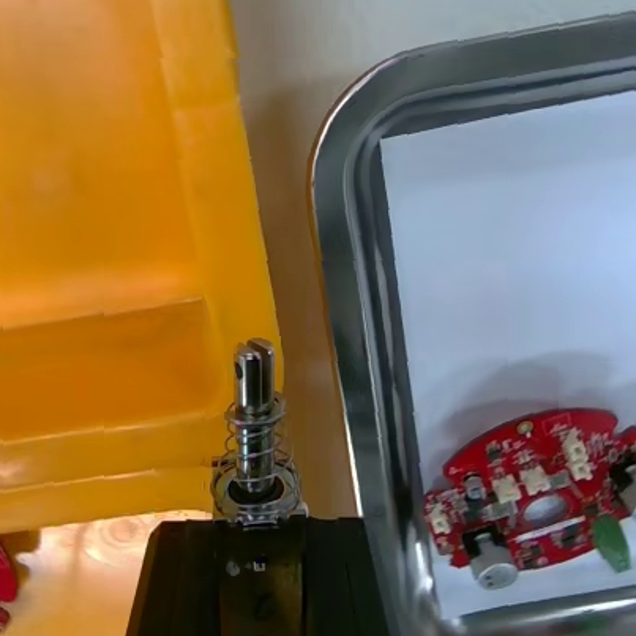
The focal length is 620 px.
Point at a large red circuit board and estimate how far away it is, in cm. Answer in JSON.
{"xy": [545, 486], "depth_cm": 22.7}
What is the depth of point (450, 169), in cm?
20.8
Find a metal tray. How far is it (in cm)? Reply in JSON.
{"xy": [347, 194], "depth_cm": 18.4}
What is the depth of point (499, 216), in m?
0.214
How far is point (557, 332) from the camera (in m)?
0.227
